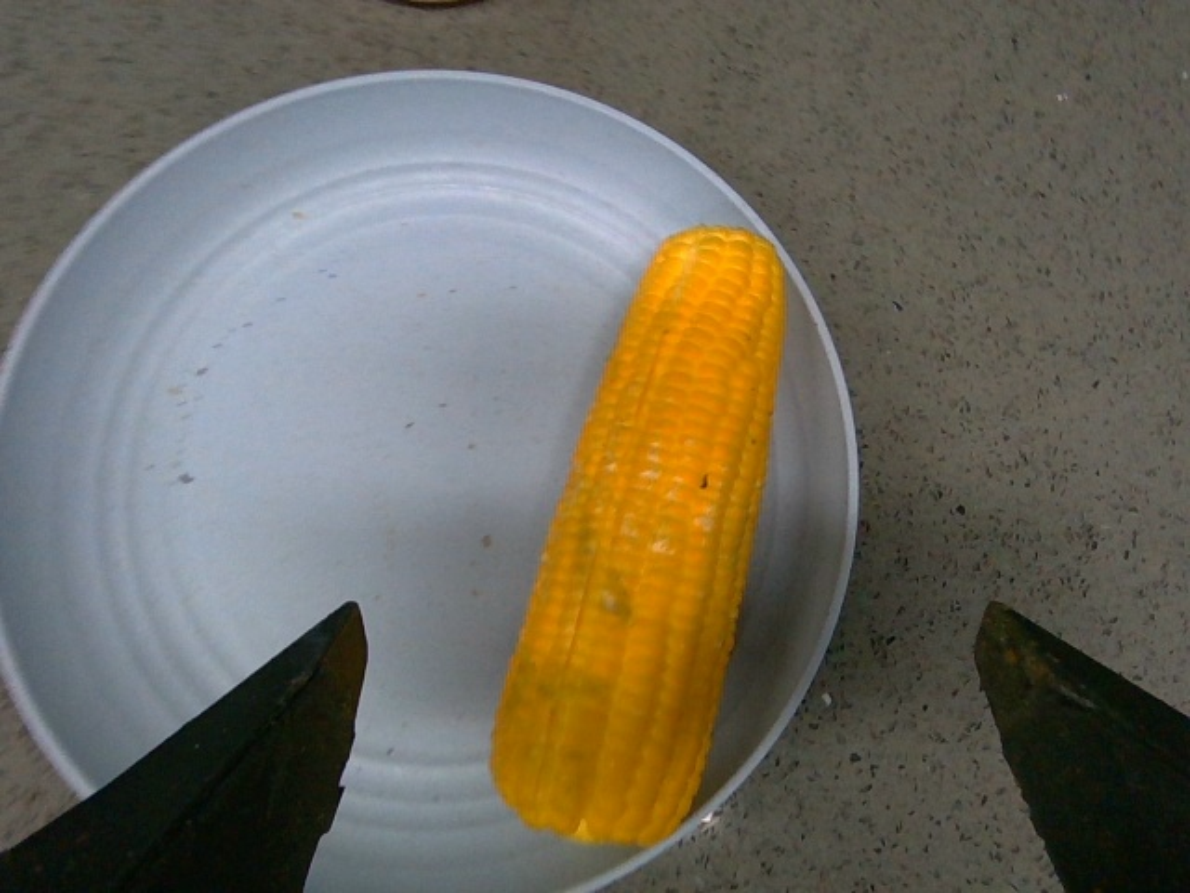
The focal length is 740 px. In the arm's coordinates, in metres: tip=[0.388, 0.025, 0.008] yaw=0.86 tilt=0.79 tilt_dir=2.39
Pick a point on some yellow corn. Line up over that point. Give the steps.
Yellow corn: pixel (651, 531)
Spot straight below the gripper: (618, 633)
Offset right in the picture: about 0.007 m
Offset up in the picture: about 0.022 m
Picture right, in the arm's axes = (cos(yaw), sin(yaw)) = (cos(0.86), sin(0.86)) = (0.652, 0.758)
Picture up, in the arm's axes = (-sin(yaw), cos(yaw)) = (-0.758, 0.652)
Move = offset right * picture right + offset up * picture up = 0.007 * (0.652, 0.758) + 0.022 * (-0.758, 0.652) = (-0.012, 0.020) m
New position = tip + move = (0.388, 0.025) + (-0.012, 0.020) = (0.376, 0.045) m
Distance to move = sqrt((-0.012)^2 + 0.020^2) = 0.023 m
Lined up before the move (within 0.02 m)? 0.023 >= 0.02, so no
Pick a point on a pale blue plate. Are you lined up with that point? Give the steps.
Pale blue plate: pixel (281, 428)
Spot straight below the gripper: (618, 633)
Offset right in the picture: about -0.094 m
Offset up in the picture: about 0.057 m
Picture right, in the arm's axes = (cos(yaw), sin(yaw)) = (cos(0.86), sin(0.86)) = (0.652, 0.758)
Picture up, in the arm's axes = (-sin(yaw), cos(yaw)) = (-0.758, 0.652)
Move = offset right * picture right + offset up * picture up = -0.094 * (0.652, 0.758) + 0.057 * (-0.758, 0.652) = (-0.104, -0.034) m
New position = tip + move = (0.388, 0.025) + (-0.104, -0.034) = (0.284, -0.009) m
Distance to move = sqrt((-0.104)^2 + (-0.034)^2) = 0.109 m
Lined up (within 0.02 m)? 0.109 >= 0.02, so no
